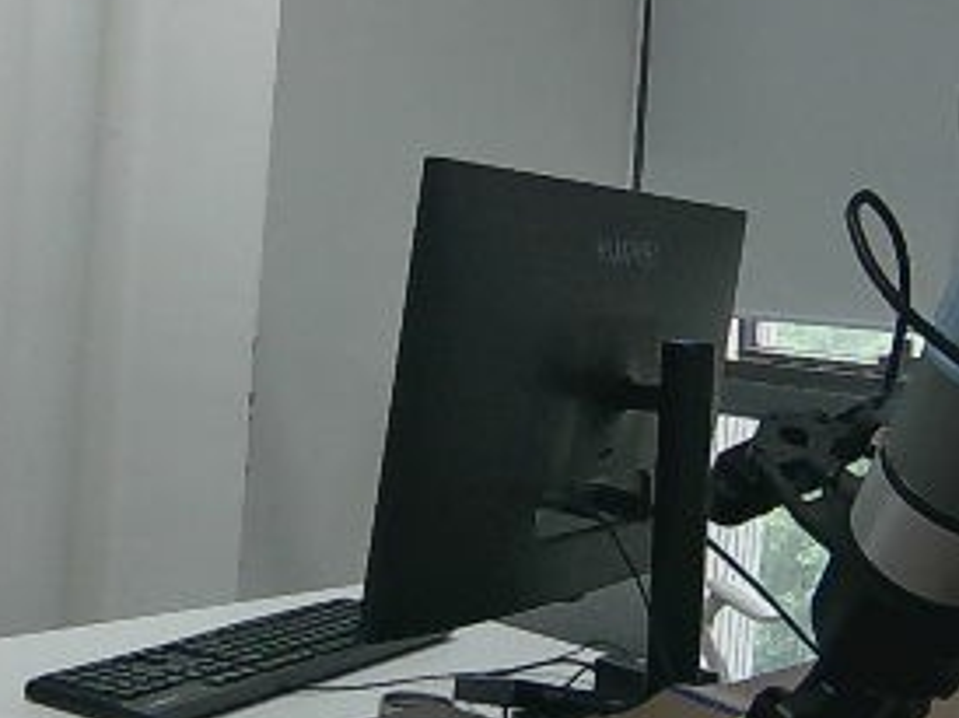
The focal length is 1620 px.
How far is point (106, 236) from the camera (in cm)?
258.0
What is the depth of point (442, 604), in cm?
110.6
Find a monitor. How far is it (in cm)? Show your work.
Location: (547, 446)
Endpoints: (532, 609), (591, 186)
Size in pixels = √((591 − 532)² + (609 − 186)²) = 427 px
Physical size ≈ 31.5 cm
Depth = focal length × physical size ÷ size in pixels = 1620 × 31.5 ÷ 427 = 119.5 cm
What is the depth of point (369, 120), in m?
2.562
